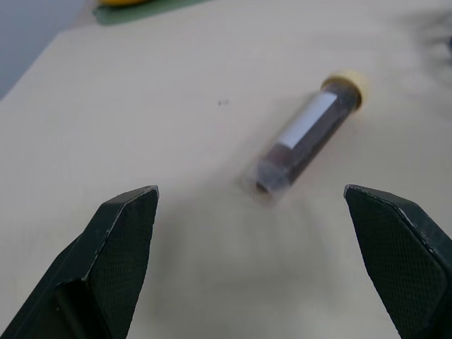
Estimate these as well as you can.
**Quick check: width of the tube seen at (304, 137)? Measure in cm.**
2.7 centimetres.

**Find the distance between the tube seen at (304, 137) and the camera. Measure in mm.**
178 millimetres.

